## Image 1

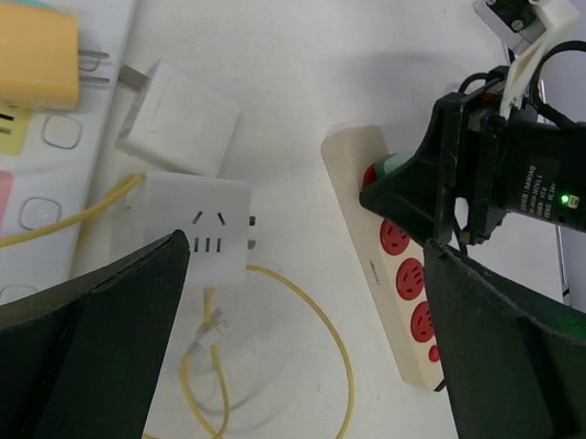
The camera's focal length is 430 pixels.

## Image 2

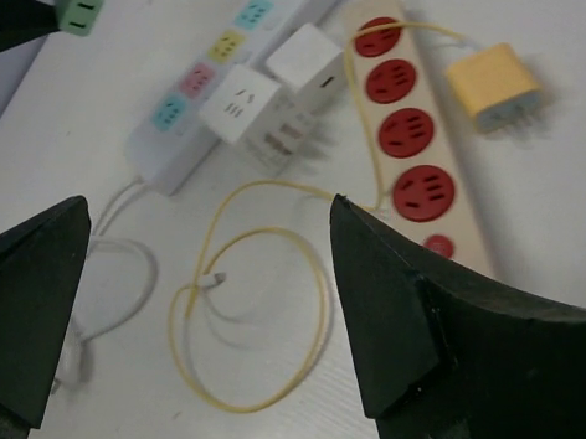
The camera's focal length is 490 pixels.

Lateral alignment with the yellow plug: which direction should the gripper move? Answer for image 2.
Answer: right
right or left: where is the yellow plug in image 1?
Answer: left
